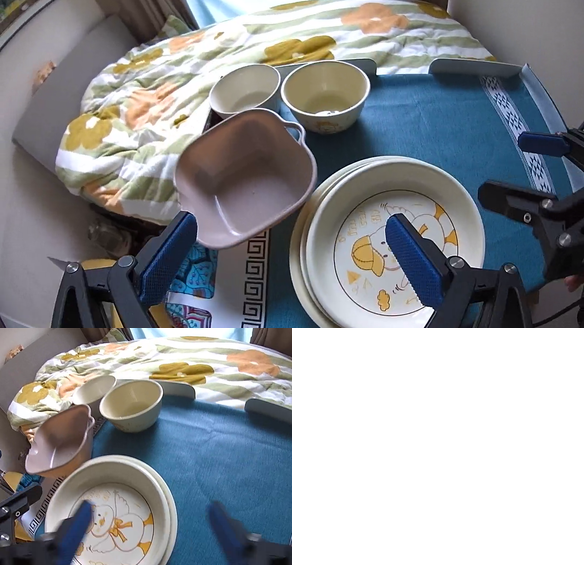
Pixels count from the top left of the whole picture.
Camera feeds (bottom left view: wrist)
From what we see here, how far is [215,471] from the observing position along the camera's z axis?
22.2cm

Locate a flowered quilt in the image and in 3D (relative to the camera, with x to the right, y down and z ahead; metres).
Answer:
(176, 360), at (0.154, -0.446, 0.774)

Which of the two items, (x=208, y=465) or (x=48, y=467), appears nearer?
(x=208, y=465)

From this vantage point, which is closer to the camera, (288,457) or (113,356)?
(288,457)

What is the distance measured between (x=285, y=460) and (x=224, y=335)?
130.1 centimetres

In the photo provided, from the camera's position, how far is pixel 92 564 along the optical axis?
0.162 metres

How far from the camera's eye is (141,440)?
0.292 m

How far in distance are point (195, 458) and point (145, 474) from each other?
92 mm

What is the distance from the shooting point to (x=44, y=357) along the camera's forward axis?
1.042 meters

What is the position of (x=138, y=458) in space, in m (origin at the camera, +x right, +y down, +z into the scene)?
(-0.012, 0.020, 0.268)

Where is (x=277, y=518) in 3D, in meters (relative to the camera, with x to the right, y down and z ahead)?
(0.176, 0.093, 0.155)

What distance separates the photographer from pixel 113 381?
360 mm

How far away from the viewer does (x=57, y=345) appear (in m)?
1.117

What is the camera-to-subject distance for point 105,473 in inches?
8.86

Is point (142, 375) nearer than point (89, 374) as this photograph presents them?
Yes

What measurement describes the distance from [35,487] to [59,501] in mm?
106

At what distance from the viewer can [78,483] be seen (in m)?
0.226

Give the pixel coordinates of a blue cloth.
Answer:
(244, 463)
